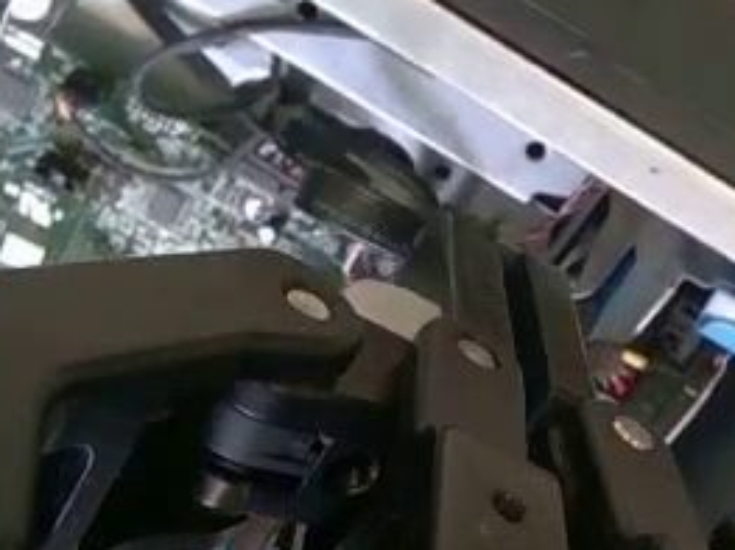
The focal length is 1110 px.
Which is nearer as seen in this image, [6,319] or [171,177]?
[6,319]

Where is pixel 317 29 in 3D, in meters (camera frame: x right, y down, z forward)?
(-0.011, -0.055, 0.254)

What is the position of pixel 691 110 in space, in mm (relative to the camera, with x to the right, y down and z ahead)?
(53, -27, 178)

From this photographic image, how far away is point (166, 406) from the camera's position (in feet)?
0.336

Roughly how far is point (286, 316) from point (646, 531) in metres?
0.042

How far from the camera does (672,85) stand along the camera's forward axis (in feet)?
0.583

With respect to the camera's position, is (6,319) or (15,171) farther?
(15,171)

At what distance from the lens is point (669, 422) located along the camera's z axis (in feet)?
0.735

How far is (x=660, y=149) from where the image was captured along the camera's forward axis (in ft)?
0.600

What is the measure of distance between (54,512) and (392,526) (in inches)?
1.13

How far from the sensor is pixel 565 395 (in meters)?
0.132

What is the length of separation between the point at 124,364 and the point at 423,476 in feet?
0.089

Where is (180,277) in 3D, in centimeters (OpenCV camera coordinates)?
(-1.8, 0.0, 10.7)

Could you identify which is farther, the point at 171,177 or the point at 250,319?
the point at 171,177

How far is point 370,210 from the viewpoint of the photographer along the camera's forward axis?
1.192 ft

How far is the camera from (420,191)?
1.178 feet

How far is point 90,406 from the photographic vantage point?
9.2cm

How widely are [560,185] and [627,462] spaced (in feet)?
0.495

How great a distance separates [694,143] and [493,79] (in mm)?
35

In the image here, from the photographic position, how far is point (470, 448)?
10.1 centimetres
